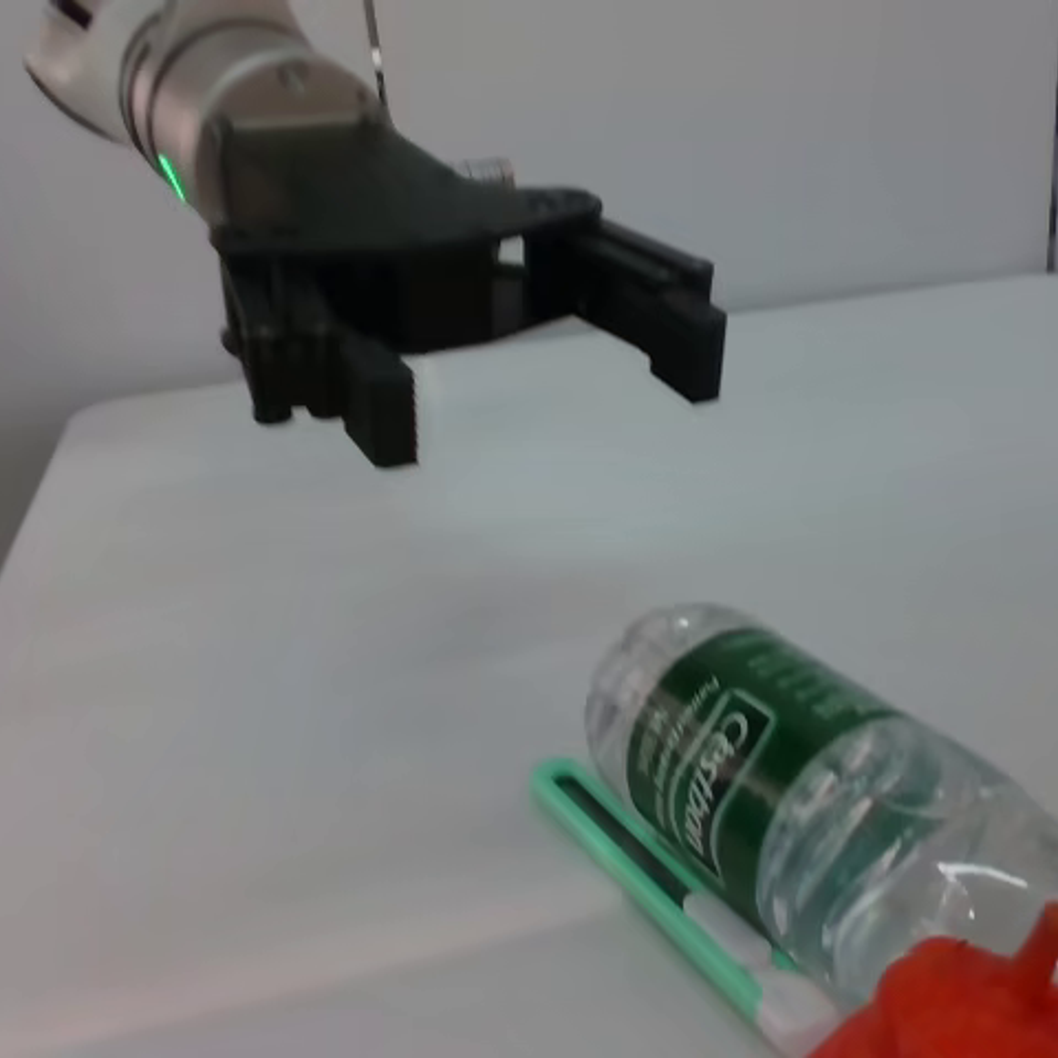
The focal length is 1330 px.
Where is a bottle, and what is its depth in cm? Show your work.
Pixel: (854, 832)
Edge pixels: (816, 979), (1002, 772)
Span in the image = sqrt((1002 - 816)^2 + (979 - 772)^2) = 278 px
Physical span ≈ 6.0 cm
Depth = focal length * physical span / span in the image = 1330 * 6.0 / 278 = 28.7 cm
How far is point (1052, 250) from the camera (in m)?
0.842
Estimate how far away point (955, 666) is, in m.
0.431
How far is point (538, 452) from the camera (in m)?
0.631
